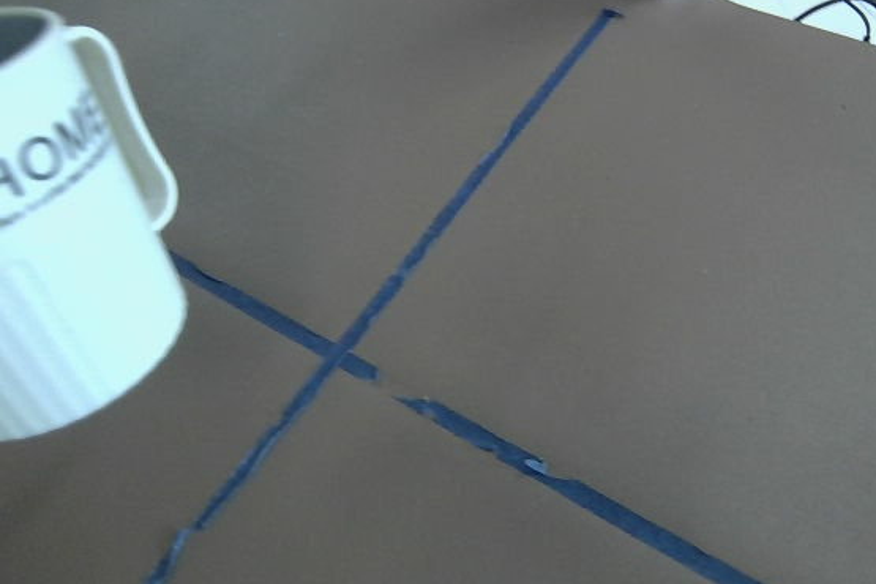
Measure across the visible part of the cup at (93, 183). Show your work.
Physical size ≈ 11.8 cm
Edges: (93, 29), (93, 412)
Size in the image = 412 − 29 = 383 px
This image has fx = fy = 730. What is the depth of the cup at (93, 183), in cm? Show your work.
Depth = focal length × physical size / size in the image = 730 × 11.8 / 383 = 22.5 cm
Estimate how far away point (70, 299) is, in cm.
21.1
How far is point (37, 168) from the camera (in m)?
0.193
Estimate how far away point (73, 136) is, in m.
0.202
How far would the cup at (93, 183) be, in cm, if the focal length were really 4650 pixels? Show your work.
Depth = focal length × physical size / size in the image = 4650 × 11.8 / 383 = 143.3 cm
